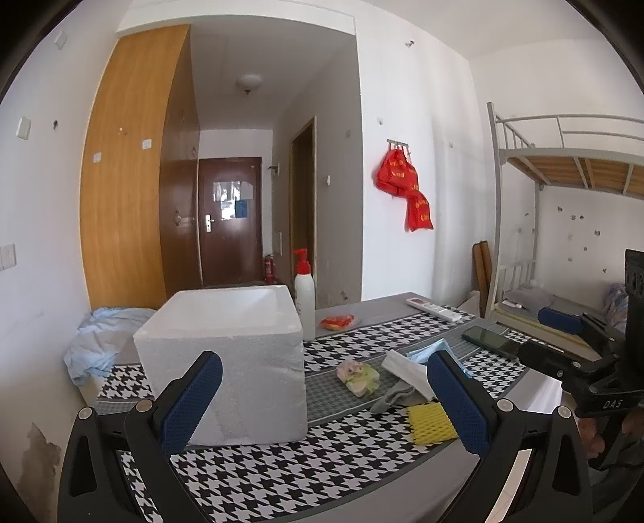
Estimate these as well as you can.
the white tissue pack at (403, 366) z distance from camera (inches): 14.9
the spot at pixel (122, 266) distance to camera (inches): 43.3
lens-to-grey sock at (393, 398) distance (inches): 12.2
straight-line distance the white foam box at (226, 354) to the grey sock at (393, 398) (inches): 9.1
